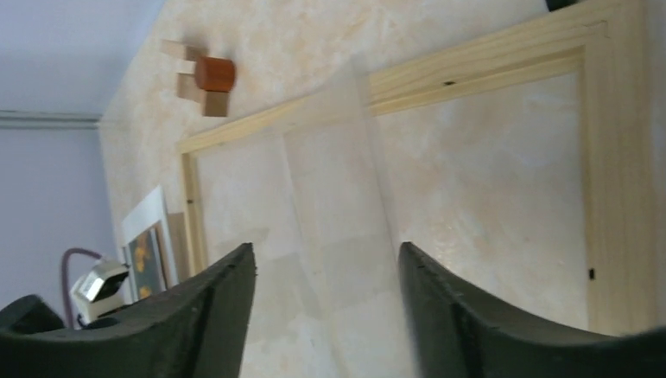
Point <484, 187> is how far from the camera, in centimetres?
17.9
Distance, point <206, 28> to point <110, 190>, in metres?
0.620
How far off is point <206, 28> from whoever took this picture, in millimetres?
392
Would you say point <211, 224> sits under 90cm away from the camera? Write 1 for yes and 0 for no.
1
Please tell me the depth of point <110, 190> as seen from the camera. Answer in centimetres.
85.3
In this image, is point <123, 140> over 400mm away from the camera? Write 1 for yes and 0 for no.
1
